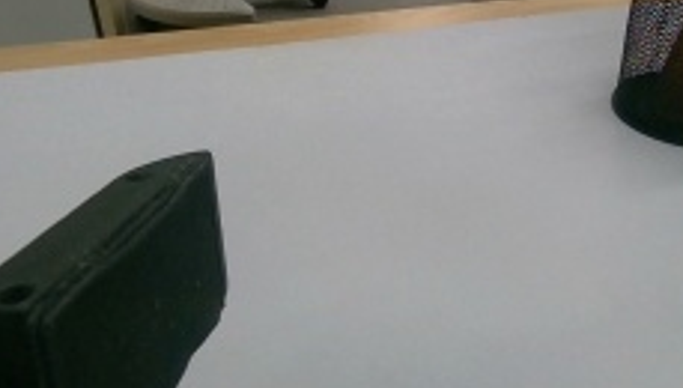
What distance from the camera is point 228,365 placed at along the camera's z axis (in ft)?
0.730

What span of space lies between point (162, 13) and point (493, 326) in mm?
1829

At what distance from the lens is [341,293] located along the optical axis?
0.246 meters

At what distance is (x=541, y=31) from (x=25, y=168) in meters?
0.334

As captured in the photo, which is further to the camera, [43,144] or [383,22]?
[383,22]

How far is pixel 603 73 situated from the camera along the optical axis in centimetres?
39.5

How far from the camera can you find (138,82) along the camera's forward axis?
1.294 ft

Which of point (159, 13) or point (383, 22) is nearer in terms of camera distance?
point (383, 22)

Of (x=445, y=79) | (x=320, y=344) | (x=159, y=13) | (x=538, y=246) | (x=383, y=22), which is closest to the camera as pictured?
(x=320, y=344)

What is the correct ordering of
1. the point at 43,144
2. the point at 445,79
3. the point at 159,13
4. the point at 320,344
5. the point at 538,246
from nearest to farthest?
the point at 320,344, the point at 538,246, the point at 43,144, the point at 445,79, the point at 159,13

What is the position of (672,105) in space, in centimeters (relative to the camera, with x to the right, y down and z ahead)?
(17.2, -4.5, 31.3)

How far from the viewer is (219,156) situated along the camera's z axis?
32.6 cm

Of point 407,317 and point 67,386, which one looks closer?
point 67,386

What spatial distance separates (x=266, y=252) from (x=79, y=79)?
20.1cm

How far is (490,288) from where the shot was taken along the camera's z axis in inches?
9.59

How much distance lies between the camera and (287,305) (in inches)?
9.53

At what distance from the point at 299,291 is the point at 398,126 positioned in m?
0.128

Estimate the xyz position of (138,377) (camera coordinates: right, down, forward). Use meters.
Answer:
(-0.022, 0.020, 0.078)

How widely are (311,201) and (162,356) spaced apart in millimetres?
212

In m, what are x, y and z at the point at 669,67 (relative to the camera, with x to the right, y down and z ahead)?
(0.167, -0.064, 0.306)

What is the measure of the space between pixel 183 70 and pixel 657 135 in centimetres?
27.9

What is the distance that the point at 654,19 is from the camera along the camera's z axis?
30.2 cm

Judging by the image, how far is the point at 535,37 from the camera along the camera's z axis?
447 millimetres
